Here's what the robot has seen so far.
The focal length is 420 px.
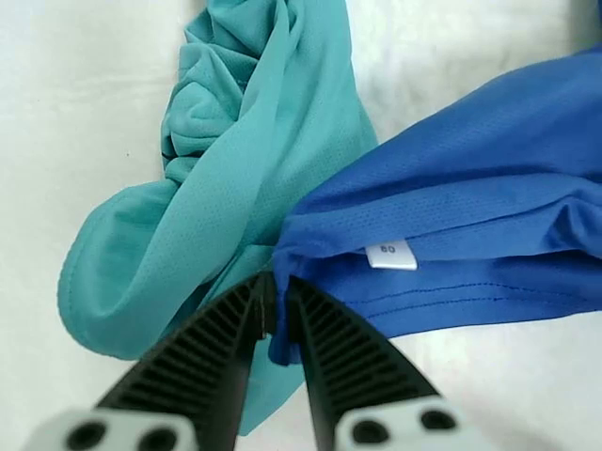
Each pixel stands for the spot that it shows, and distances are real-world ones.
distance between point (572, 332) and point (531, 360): 2 cm
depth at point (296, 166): 15 cm
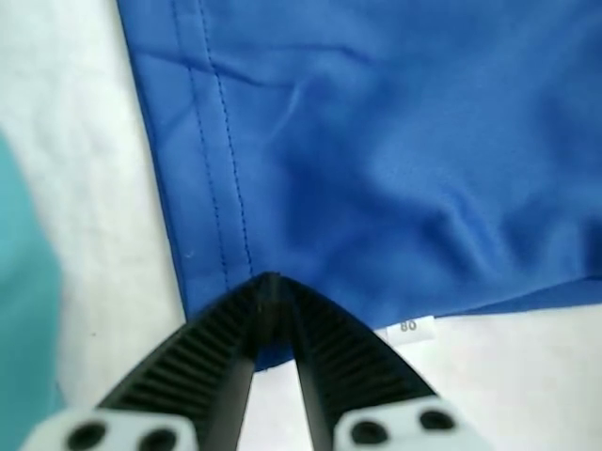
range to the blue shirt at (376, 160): 11 cm
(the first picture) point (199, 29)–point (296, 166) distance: 9 cm
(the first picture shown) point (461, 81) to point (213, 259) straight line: 13 cm
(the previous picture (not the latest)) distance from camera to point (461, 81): 18 cm
